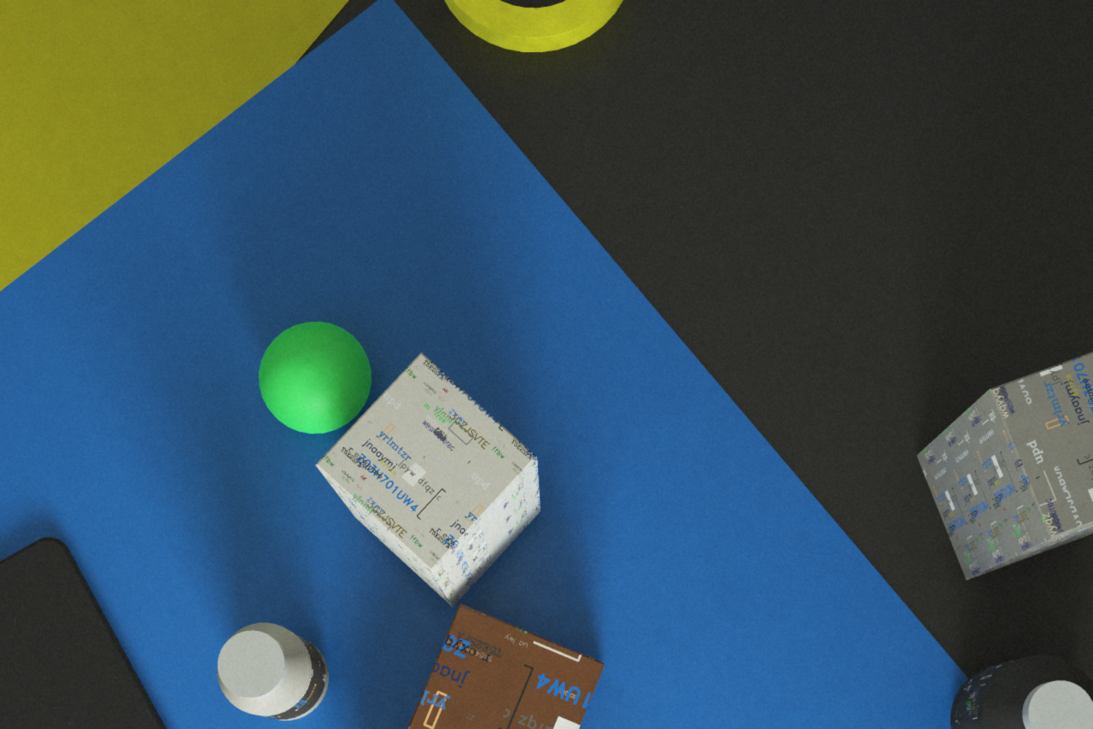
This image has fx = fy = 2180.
Looking through the camera, the box at column 435, row 479 is about 93cm away.
In camera coordinates, the bottle at column 271, row 672 has a depth of 98cm.
Seen from the camera, of pixel column 27, row 364 and pixel column 441, row 397 the further one is pixel column 27, row 364.
The distance separating pixel column 961, row 721 and the ball at column 315, row 377 is roughly 36cm.
The ball at column 315, row 377 is at a depth of 108cm.
The distance between the lens and pixel column 90, row 605 is 111cm.
